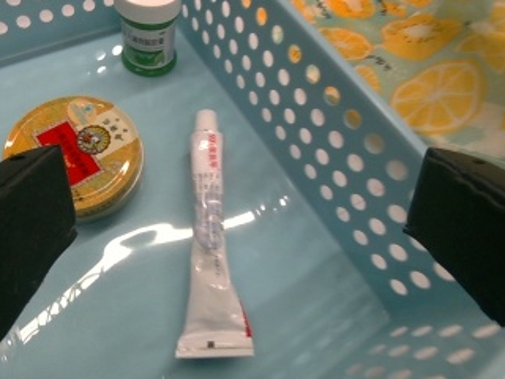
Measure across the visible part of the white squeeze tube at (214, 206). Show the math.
Physical size ≈ 13.3 cm
Endpoints: (214, 112), (214, 357)
Size in pixels = 357 - 112 = 245 px
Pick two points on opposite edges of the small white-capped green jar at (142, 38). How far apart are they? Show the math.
Physical size ≈ 3.3 cm
Endpoints: (122, 38), (174, 38)
Size in pixels = 174 - 122 = 52 px
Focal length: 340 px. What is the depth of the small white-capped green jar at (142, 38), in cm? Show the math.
Depth = focal length · physical size / size in pixels = 340 · 3.3 / 52 = 21.6 cm
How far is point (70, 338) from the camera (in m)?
0.161
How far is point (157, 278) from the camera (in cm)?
17.8
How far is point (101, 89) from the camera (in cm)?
22.8
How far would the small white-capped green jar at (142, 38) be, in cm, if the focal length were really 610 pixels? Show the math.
Depth = focal length · physical size / size in pixels = 610 · 3.3 / 52 = 38.7 cm
